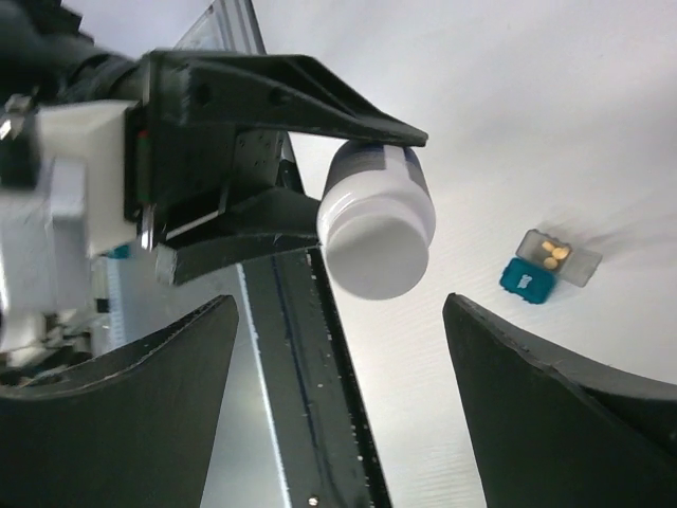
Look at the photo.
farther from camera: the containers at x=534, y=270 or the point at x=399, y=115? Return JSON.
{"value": "point at x=399, y=115"}
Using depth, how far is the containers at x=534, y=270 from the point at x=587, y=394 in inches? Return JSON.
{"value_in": 12.1}
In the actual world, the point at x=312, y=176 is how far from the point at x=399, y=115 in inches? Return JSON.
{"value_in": 5.3}
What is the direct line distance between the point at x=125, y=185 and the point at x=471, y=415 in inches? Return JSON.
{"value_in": 6.0}
